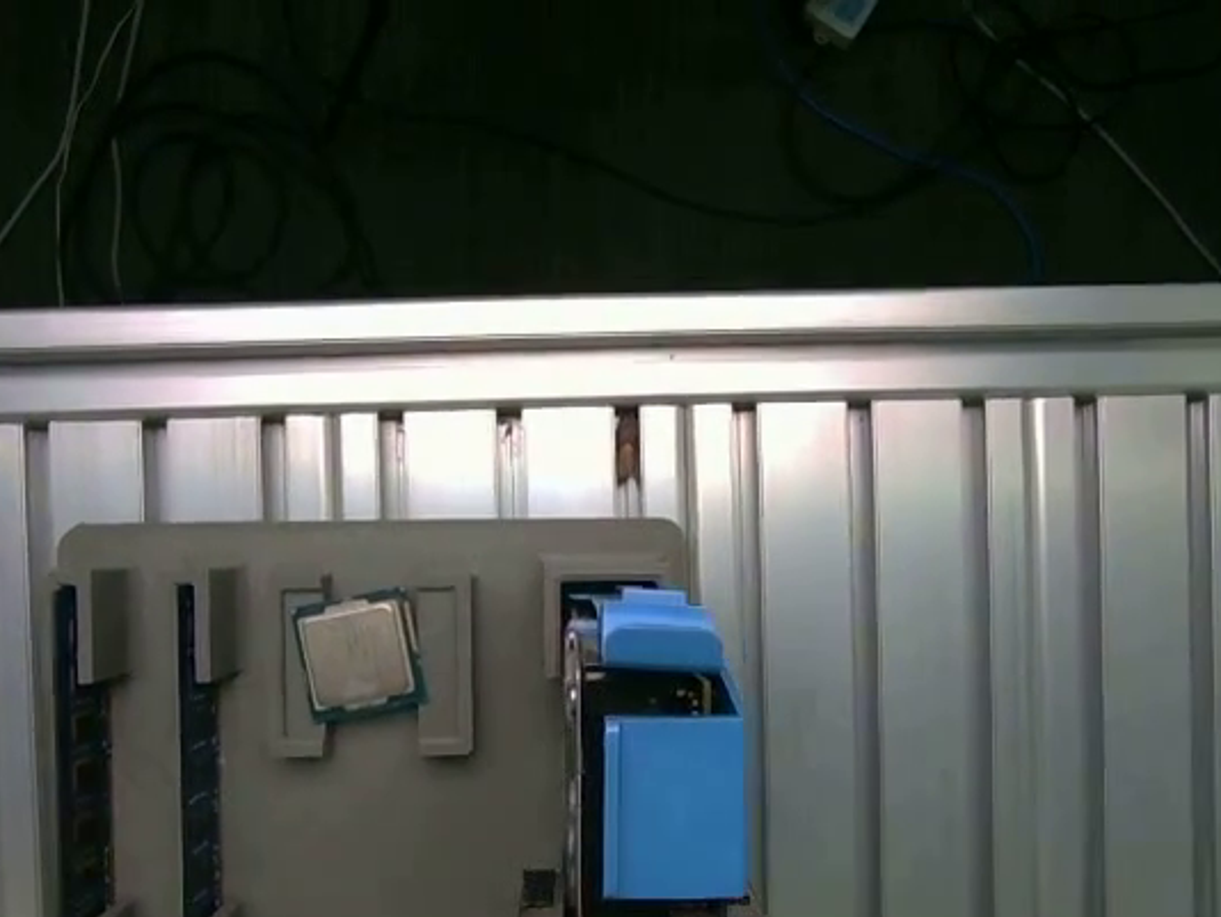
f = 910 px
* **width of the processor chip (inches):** 1.4
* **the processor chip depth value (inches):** 11.1
